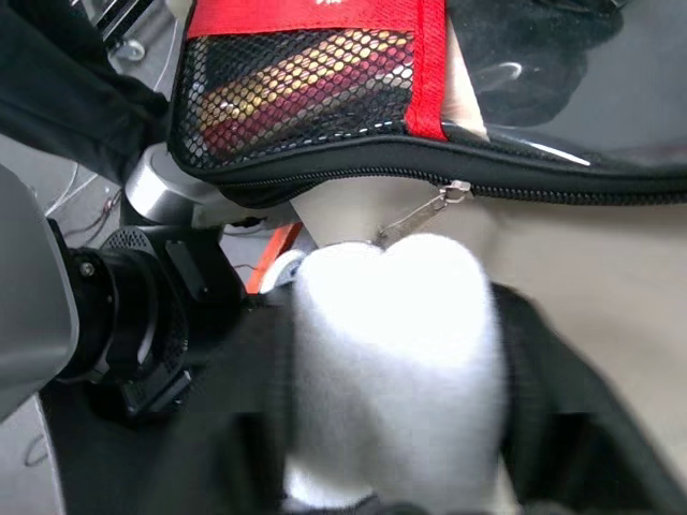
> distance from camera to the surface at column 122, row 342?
It's 6.9in away.
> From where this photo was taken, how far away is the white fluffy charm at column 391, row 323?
Its depth is about 2.9in.
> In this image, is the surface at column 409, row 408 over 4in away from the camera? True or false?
False
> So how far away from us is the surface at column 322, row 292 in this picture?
Roughly 3.2in from the viewpoint.
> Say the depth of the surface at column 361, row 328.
3.0in or so.
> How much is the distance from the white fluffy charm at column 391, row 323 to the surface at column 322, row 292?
My estimate is 0.6in.
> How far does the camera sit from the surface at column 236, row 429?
I'd estimate 2.4in.
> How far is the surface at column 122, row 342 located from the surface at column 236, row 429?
It's about 5.4in.
